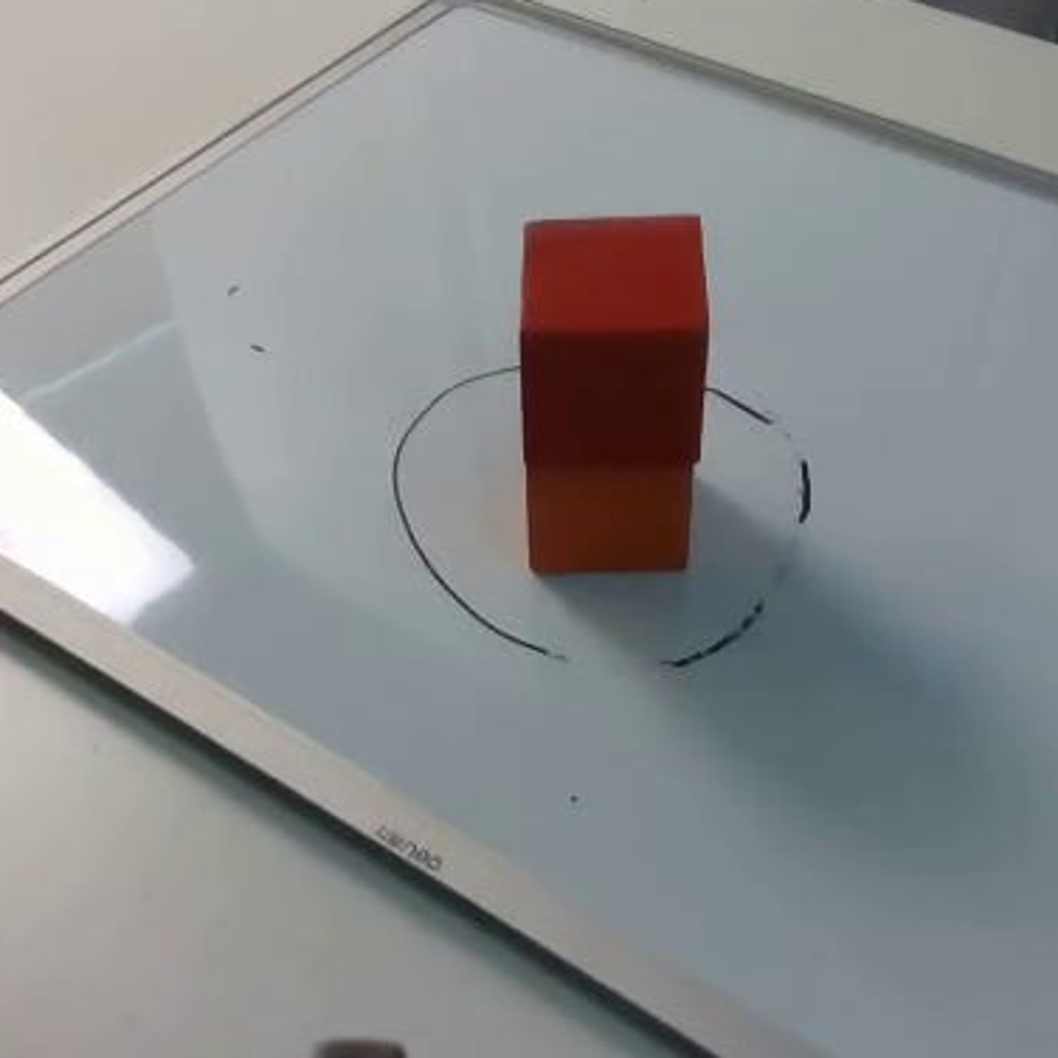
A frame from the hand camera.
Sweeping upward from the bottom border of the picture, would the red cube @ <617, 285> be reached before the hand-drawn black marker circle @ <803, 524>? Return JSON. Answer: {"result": "no"}
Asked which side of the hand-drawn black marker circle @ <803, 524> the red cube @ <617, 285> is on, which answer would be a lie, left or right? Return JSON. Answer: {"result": "right"}
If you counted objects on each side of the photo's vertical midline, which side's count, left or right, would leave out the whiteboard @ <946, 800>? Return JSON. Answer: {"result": "left"}
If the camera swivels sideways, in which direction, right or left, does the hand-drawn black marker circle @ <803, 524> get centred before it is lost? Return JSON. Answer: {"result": "right"}
